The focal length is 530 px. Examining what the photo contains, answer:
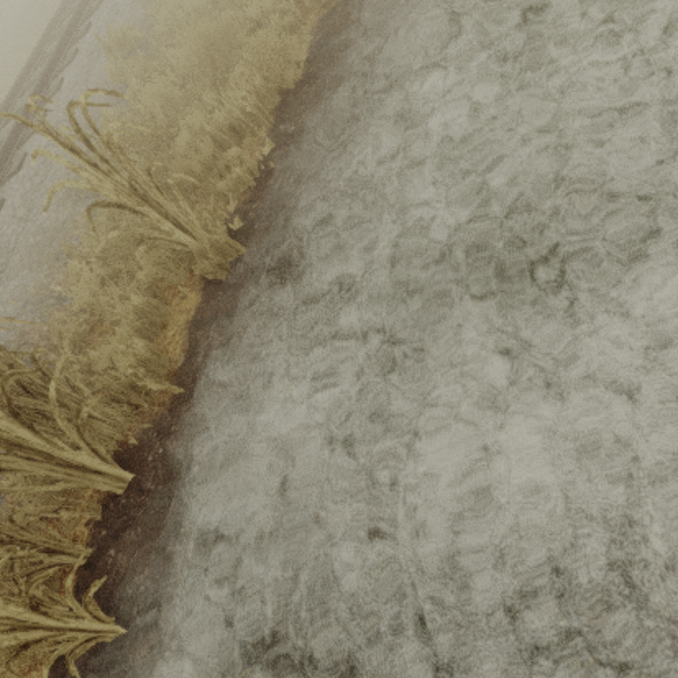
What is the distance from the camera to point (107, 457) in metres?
3.68

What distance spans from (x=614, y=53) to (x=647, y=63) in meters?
0.25

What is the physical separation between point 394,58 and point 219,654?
466cm

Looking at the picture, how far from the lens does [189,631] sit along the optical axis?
2994 millimetres

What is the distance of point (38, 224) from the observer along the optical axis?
620 centimetres

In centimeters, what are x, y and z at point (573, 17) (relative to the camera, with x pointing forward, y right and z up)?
(364, 164, 224)

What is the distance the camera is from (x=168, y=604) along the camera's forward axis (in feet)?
10.3

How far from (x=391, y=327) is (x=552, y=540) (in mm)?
1494

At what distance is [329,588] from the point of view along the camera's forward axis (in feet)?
8.73

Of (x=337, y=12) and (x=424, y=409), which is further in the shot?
(x=337, y=12)

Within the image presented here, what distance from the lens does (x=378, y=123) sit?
4.30 meters

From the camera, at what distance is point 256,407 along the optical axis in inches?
139

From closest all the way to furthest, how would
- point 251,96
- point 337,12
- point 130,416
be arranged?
1. point 130,416
2. point 251,96
3. point 337,12

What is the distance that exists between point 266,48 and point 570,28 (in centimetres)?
272

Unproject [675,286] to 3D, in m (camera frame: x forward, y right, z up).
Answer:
(2.42, 1.56, 0.24)

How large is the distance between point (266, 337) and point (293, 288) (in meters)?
0.42

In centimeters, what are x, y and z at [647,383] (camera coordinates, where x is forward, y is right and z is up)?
(230, 136, -19)

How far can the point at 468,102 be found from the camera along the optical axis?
3.83 meters

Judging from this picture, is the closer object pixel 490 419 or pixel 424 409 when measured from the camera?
pixel 490 419

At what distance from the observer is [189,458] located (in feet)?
11.9

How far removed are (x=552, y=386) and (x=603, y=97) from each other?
191 centimetres

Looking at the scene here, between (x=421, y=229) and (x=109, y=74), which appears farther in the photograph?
(x=109, y=74)

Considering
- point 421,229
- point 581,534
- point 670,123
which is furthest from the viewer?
point 421,229
